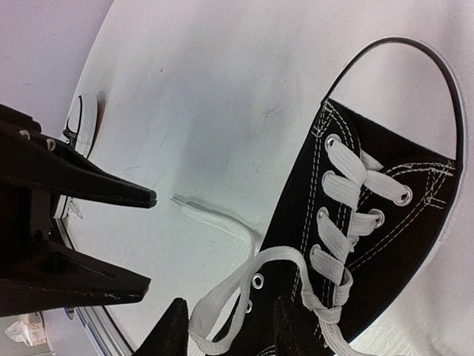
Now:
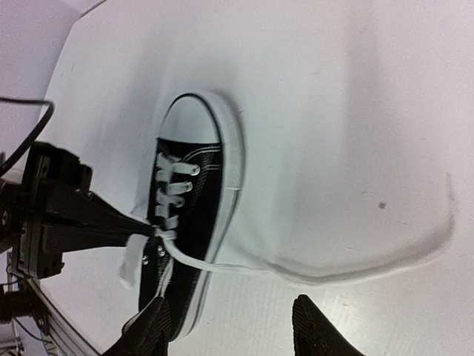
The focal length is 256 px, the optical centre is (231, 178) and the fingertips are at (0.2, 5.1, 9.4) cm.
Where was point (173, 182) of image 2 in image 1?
[362, 210]
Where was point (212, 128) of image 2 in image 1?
[453, 130]
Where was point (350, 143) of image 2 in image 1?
out of view
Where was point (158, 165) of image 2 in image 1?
[331, 158]
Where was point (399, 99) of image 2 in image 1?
out of view
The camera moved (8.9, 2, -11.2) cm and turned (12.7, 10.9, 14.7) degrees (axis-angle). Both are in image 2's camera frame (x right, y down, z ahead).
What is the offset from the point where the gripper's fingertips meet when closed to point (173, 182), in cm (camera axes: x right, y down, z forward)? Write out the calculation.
Same point in image 1: (362, 210)
Lens distortion: large, but it mostly cancels out here
Without the rotation = (362, 210) rotated by (-12.7, -10.9, -14.7) degrees = (320, 237)
Shift in x = 320 − 173 = 147 px
Pixels from centre = 320 − 231 = 89 px
Depth = (focal length × move right − pixels from centre × move ahead) / shift = (256 × 8.9 − 89 × (-11.2)) / 147 = (2278.4 − (-996.8)) / 147 = 3275.2 / 147 = 22.3 cm
Right of the camera = (x − centre x) × depth / focal length = (173 − 231) × 22.3 / 256 = -5.1 cm
Down from the camera = (y − centre y) × depth / focal length = (182 − 178) × 22.3 / 256 = 0.3 cm
From the fingertips = (right, down, depth) − fingertips = (-5.1, 0.3, 22.3) − (0.2, 5.1, 9.4) = (-5.3, -4.8, 12.9) cm
Between the fingers? no
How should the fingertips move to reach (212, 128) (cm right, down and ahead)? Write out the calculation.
Same point in image 1: (453, 130)
Lens distortion: too large to triangulate
Depth by eye ≈ 21.3 cm
Right of the camera = (x − centre x) × depth / focal length = (212 − 231) × 21.3 / 256 = -1.6 cm
Down from the camera = (y − centre y) × depth / focal length = (128 − 178) × 21.3 / 256 = -4.2 cm
From the fingertips = (right, down, depth) − fingertips = (-1.6, -4.2, 21.3) − (0.2, 5.1, 9.4) = (-1.8, -9.3, 11.9) cm
Between the fingers? no
